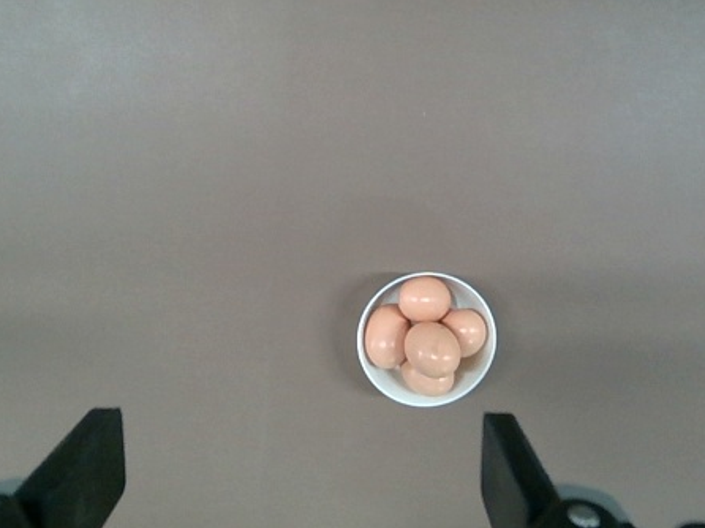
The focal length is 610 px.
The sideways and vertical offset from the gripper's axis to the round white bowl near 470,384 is 12 cm right and 14 cm down.
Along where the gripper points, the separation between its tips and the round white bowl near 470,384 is 35 cm.
